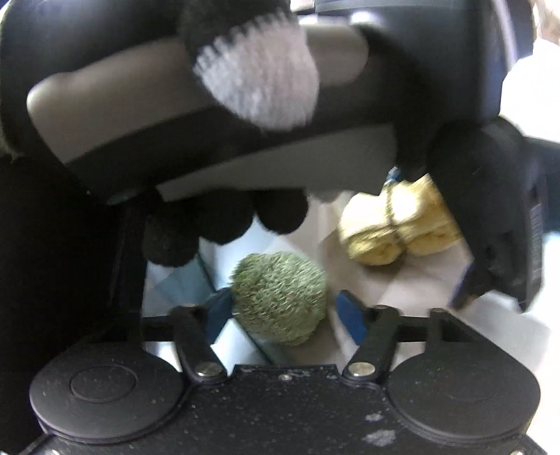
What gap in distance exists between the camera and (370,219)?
14.2 cm

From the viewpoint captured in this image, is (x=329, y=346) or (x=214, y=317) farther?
(x=329, y=346)

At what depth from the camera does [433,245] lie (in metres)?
0.13

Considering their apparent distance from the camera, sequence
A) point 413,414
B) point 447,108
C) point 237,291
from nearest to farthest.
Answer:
1. point 413,414
2. point 447,108
3. point 237,291

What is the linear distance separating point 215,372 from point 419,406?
46 millimetres

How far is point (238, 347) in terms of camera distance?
17.6 cm

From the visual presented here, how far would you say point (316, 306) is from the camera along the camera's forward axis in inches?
4.97

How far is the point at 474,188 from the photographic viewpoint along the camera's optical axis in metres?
0.08

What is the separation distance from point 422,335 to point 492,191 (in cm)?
5.6

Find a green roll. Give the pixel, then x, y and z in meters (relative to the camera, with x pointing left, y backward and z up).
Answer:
[280,298], at (0.003, -0.122, -0.032)

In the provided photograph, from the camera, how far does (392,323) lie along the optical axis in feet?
0.26

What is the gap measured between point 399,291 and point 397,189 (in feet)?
0.21

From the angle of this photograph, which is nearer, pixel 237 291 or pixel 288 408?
pixel 288 408

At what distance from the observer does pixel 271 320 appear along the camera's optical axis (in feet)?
0.39

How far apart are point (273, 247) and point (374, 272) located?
8.5 cm

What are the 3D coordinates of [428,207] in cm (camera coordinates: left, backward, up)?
(-7.4, -12.3, 1.2)

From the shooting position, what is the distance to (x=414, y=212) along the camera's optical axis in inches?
4.94

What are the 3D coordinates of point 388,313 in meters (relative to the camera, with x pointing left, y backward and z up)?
(-0.036, -0.086, -0.030)
